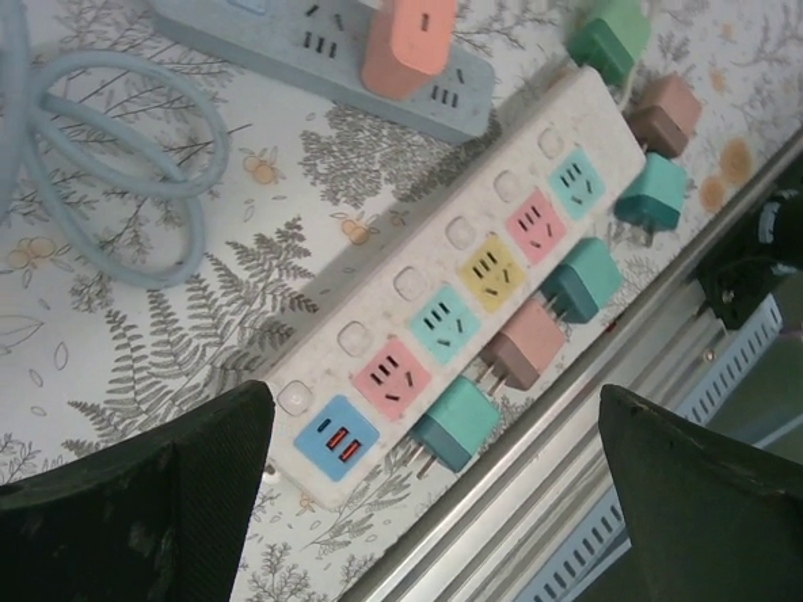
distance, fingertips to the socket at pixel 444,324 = 5.8 in
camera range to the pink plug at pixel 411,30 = 9.1 in
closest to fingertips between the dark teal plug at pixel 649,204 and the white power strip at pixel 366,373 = the white power strip
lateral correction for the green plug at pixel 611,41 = right
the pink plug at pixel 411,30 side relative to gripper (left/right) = left
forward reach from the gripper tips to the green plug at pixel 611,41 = 11.0 in
